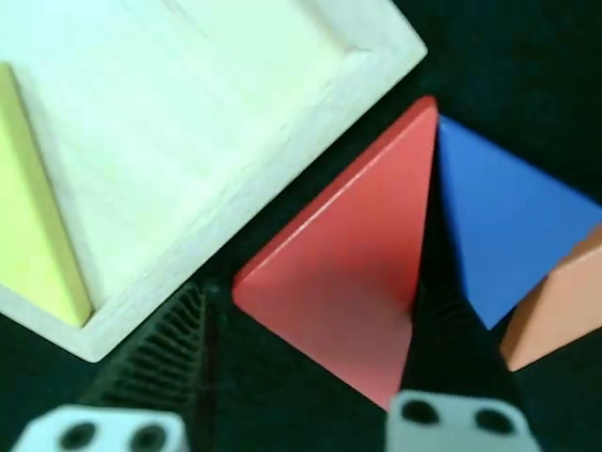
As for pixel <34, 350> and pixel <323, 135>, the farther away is pixel <34, 350>.
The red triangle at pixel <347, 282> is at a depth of 0.117 m.
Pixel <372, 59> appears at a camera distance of 0.090 m.
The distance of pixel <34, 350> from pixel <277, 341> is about 0.078 m.
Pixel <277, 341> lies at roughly 0.134 m from the camera.
